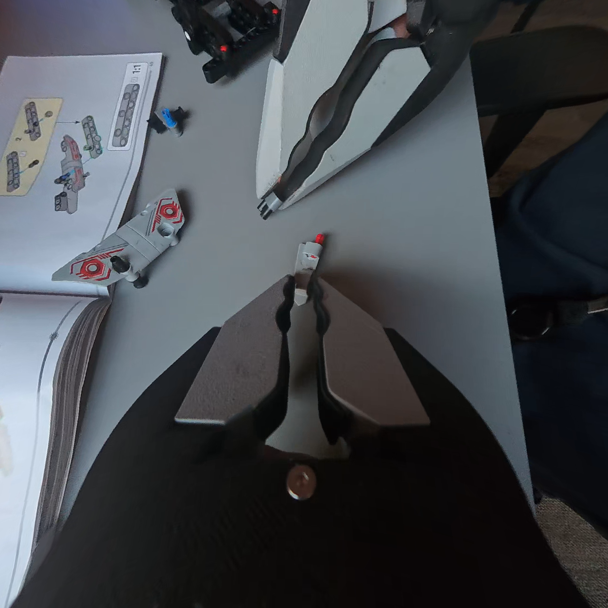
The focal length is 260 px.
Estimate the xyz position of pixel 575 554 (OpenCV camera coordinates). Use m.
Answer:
(0.843, 0.778, 0.792)

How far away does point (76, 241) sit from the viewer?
0.512 feet

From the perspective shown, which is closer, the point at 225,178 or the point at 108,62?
the point at 225,178

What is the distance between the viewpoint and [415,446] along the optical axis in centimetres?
6.0

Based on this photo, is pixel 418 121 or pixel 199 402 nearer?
pixel 199 402

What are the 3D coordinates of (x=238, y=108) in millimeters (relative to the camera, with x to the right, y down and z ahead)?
(-48, -144, 187)

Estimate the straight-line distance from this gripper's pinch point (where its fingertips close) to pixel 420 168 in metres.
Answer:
0.111

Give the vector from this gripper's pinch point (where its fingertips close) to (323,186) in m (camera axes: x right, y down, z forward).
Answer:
(0.013, -0.064, 0.019)

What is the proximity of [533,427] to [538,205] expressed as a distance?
174mm

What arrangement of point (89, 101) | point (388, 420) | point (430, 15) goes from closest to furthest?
point (388, 420)
point (430, 15)
point (89, 101)

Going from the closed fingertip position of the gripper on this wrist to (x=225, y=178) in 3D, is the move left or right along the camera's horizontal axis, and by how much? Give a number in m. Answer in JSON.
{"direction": "left", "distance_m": 0.053}

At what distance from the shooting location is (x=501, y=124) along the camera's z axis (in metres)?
0.357

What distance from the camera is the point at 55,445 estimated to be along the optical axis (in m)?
0.127

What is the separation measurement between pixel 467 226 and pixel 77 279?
22.6 cm

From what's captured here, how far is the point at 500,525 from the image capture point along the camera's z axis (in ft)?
0.156

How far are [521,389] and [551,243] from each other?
113 millimetres

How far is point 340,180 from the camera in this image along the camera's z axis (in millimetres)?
171

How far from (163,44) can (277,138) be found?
0.175 metres

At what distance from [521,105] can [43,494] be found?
498mm

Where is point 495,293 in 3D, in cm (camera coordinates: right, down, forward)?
(11.3, -0.6, 15.1)

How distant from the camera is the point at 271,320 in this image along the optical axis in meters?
0.098

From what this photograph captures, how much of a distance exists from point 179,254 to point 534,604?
0.604 ft

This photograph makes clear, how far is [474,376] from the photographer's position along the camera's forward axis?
0.462 feet

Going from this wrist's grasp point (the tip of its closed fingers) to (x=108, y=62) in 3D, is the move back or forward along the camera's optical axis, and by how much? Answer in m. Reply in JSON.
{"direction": "forward", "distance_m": 0.046}

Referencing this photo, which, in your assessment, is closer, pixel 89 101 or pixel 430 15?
pixel 430 15

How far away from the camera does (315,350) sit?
14.6 cm

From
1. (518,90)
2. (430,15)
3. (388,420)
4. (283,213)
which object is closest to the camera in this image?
(388,420)
